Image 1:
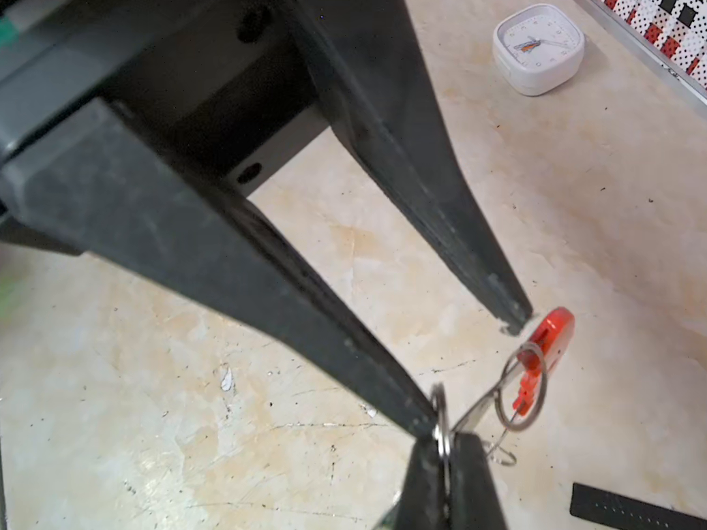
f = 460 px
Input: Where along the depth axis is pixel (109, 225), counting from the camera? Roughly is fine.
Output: 82 millimeters.
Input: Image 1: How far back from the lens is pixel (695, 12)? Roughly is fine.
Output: 458 millimeters.
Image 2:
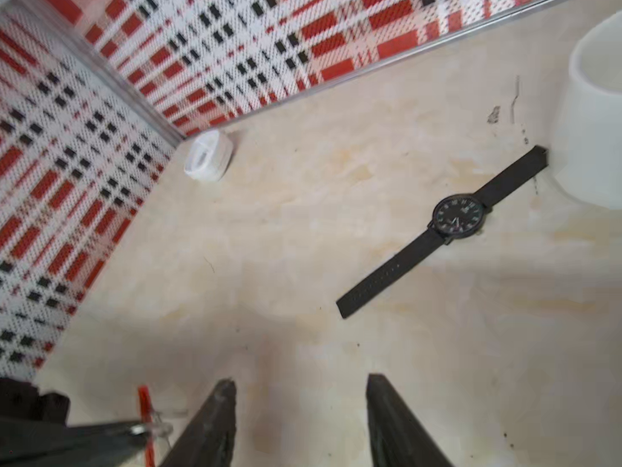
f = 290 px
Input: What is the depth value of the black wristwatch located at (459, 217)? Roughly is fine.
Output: 253 millimeters.
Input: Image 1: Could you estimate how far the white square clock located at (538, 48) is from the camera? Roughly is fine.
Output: 471 millimeters.
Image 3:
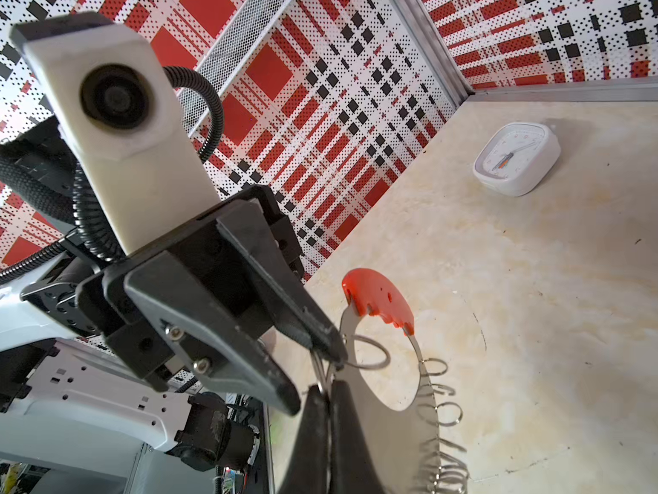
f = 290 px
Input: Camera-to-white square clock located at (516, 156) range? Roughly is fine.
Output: 398 millimeters.
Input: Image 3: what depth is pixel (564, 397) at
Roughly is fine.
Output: 262 millimeters.
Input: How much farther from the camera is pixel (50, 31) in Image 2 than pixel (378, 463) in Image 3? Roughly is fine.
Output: 504 millimeters.
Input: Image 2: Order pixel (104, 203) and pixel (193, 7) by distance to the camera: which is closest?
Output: Pixel (193, 7).
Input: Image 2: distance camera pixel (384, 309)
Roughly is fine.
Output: 252 millimeters.
